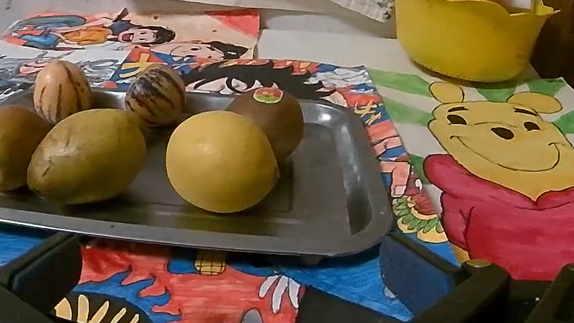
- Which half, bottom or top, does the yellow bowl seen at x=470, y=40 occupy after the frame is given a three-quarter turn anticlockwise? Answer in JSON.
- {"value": "bottom"}
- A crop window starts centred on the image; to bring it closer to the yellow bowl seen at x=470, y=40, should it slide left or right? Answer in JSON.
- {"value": "right"}
